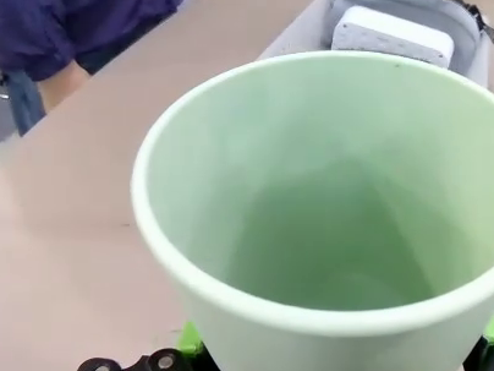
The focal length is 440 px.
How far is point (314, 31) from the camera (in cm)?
50.2
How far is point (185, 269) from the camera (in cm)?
6.7
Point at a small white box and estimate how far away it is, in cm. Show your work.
Location: (367, 29)
Endpoints: (337, 26), (453, 45)
Apparent span = √((453 - 337)² + (45 - 26)²) = 118 px
Physical span ≈ 13.2 cm
Depth = focal length · physical span / apparent span = 440 · 13.2 / 118 = 49.2 cm
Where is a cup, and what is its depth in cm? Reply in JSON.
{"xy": [342, 207], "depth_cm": 13.9}
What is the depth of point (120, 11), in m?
0.550
